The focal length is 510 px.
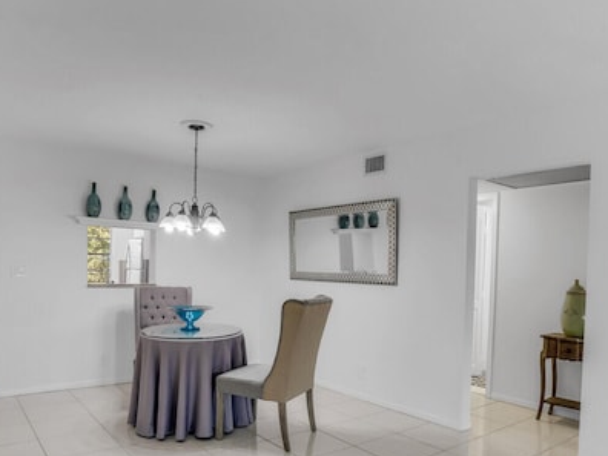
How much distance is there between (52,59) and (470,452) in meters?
3.62

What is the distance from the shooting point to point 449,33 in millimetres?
2340

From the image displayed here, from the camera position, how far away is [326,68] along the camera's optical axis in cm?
280

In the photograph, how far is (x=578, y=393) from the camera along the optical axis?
436 cm

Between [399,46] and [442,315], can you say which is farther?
[442,315]

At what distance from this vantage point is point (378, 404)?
15.4 ft

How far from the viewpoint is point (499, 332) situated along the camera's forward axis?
4946 mm

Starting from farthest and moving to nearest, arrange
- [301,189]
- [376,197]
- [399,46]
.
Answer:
[301,189] → [376,197] → [399,46]

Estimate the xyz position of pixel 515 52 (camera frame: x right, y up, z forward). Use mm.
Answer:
(1080, 896, 2561)

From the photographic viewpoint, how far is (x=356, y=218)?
4.96 m

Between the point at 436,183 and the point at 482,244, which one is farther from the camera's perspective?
the point at 482,244

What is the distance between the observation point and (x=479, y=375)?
5892 mm

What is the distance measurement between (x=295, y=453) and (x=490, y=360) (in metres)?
2.43

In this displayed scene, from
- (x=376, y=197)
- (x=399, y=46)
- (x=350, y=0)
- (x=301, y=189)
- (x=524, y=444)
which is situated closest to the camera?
(x=350, y=0)

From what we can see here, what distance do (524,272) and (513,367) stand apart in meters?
0.90

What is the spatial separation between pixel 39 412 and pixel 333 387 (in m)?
2.67

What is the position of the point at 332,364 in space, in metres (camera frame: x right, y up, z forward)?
(0.29, -1.40, 5.27)

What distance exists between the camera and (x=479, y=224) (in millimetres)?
5807

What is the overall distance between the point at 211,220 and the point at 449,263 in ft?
6.43

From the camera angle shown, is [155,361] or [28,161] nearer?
[155,361]

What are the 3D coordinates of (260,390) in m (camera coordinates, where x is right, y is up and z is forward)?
(-0.30, -1.13, 3.56)

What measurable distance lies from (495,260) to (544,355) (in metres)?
1.12

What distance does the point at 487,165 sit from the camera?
3845mm
